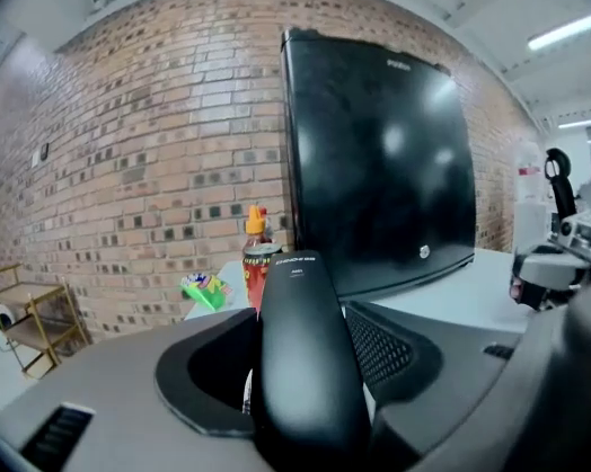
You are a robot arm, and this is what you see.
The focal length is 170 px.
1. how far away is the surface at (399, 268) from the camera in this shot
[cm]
25.6 cm
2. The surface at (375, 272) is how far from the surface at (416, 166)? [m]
0.189 m
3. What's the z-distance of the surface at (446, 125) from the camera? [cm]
22.7 cm
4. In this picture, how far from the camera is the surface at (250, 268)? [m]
0.230 m
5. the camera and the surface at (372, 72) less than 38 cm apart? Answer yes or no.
Yes
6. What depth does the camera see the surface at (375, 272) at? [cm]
25.5 cm
